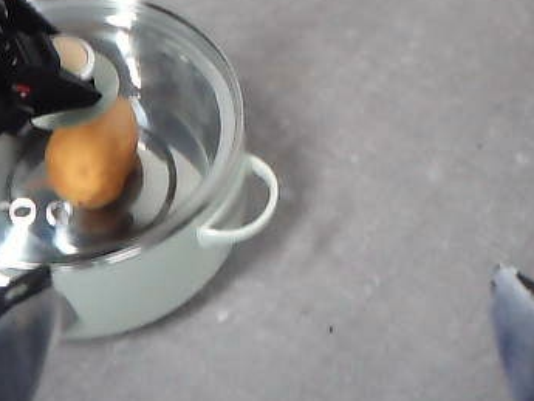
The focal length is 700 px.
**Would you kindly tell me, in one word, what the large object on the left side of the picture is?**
Pot

**What's the lateral misalignment of the potato near (92, 154) relative to the jaws in inches?**
left by 5

**How far does the potato near (92, 154) lie from the point of view of this shot in inches? Just the number.**
20

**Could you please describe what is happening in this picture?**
A pale green-white pot with a clear glass lid sits on a grey surface, and a rounded orange-brown item is visible with it. A black gripper is at the knob of the lid in the upper left. Parts of other dark, blurry objects show at the lower left and right edges.

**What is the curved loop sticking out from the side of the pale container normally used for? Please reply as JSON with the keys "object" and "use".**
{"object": "handle", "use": "holding and lifting the container"}

